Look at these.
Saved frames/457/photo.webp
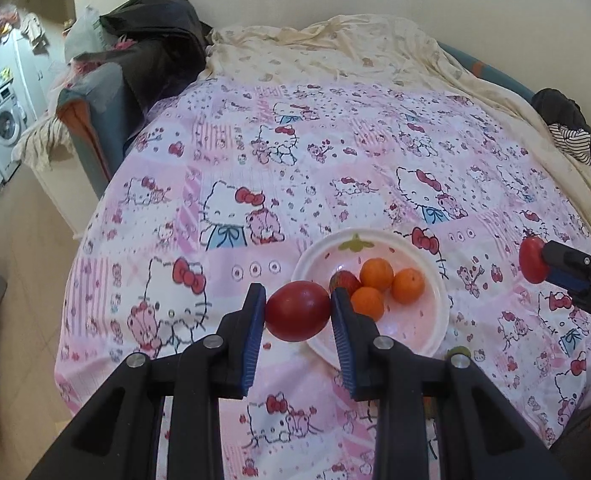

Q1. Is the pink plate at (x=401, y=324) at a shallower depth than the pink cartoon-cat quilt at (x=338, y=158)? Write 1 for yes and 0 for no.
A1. 1

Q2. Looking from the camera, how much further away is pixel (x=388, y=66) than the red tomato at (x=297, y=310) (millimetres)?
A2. around 827 millimeters

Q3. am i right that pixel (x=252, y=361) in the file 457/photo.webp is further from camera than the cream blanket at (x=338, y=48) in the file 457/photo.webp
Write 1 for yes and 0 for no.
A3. 0

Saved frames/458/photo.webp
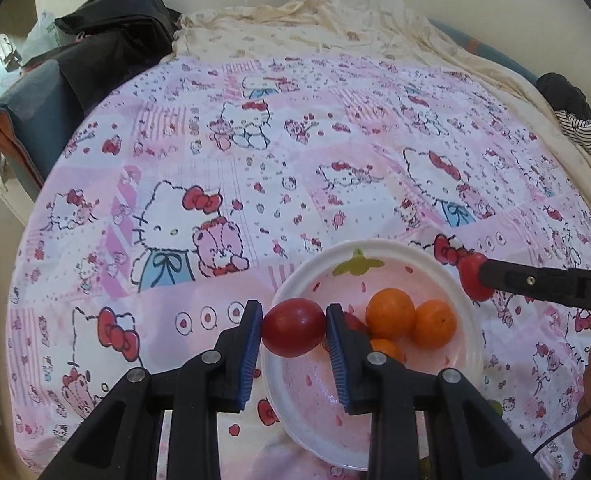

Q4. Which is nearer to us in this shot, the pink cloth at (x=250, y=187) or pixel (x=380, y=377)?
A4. pixel (x=380, y=377)

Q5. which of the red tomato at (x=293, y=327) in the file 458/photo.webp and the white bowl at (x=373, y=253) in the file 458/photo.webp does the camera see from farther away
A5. the white bowl

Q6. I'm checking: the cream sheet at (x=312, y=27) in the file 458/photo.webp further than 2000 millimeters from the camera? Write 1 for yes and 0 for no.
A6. 0

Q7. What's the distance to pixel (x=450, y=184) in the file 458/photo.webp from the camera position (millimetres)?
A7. around 290 millimeters

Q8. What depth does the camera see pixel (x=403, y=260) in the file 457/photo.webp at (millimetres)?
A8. around 335 millimeters

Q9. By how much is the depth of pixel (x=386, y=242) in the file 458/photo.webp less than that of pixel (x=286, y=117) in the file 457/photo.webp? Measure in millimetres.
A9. 317 millimeters

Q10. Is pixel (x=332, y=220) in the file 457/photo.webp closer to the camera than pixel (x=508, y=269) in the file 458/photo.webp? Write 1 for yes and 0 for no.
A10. 0

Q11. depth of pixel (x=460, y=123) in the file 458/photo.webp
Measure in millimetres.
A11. around 399 millimeters

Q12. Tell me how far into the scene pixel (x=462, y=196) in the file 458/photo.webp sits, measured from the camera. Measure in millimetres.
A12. around 279 millimeters

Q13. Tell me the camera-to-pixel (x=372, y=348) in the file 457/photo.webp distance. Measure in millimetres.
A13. around 76 millimeters

